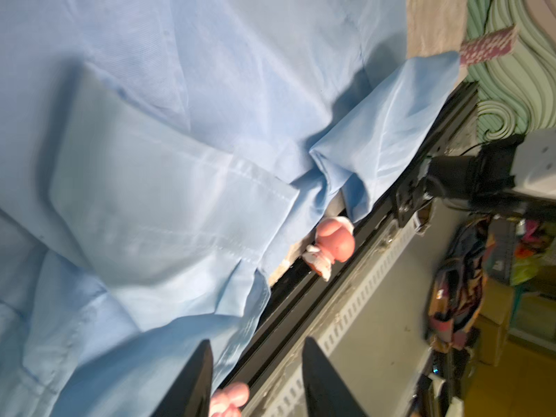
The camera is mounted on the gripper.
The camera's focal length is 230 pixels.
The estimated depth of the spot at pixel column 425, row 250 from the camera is 488 millimeters.
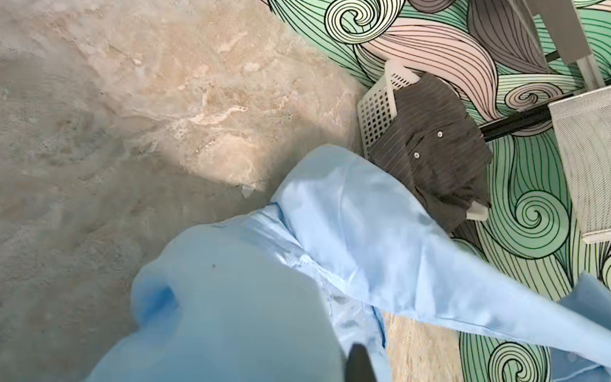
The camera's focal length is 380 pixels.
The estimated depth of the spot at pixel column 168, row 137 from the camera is 438 millimeters.
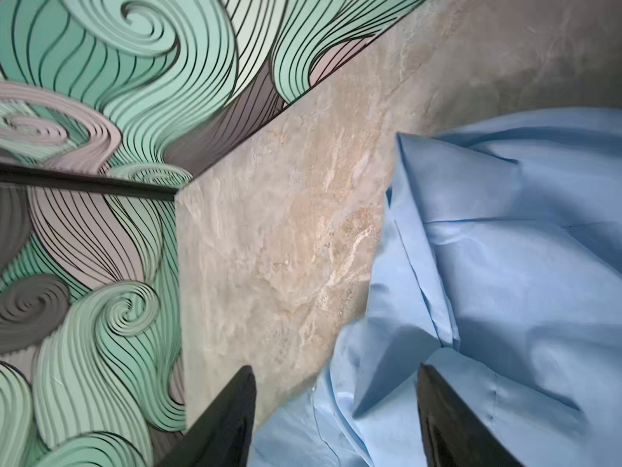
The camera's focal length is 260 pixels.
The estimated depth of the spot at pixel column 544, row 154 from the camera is 159 millimeters.
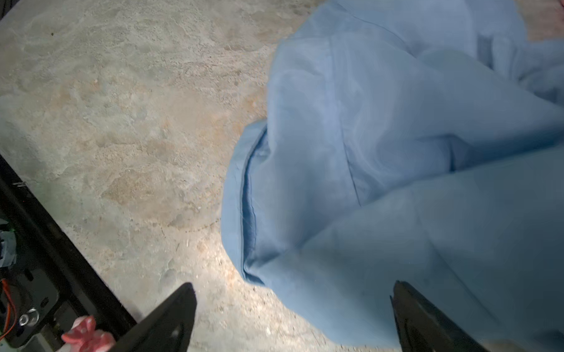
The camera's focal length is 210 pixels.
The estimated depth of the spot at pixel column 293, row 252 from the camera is 148 millimeters.
